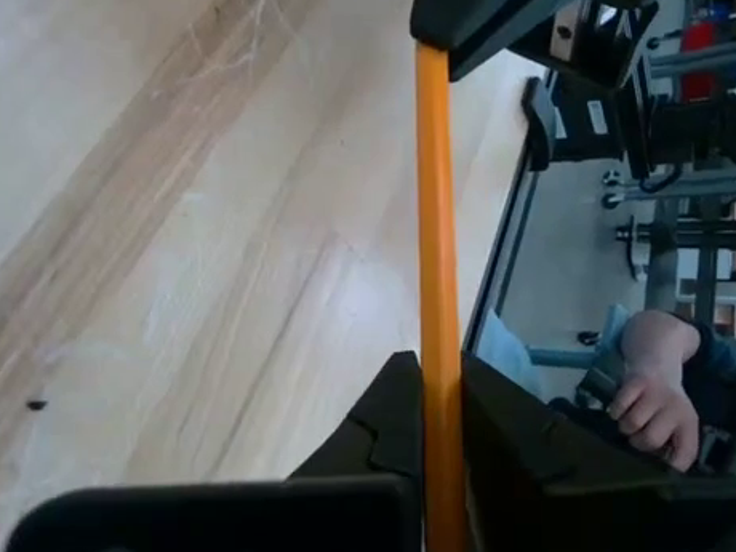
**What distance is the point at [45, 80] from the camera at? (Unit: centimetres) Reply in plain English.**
Relative to the camera, the point at [45, 80] sits at a depth of 10.7 centimetres.

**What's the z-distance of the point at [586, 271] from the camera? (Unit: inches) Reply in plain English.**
The camera is separated from the point at [586, 271] by 135.8 inches.

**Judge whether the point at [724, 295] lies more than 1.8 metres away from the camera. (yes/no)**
yes

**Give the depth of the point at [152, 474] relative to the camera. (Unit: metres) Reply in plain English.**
The depth of the point at [152, 474] is 0.128 metres.

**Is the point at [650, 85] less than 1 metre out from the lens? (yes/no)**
yes

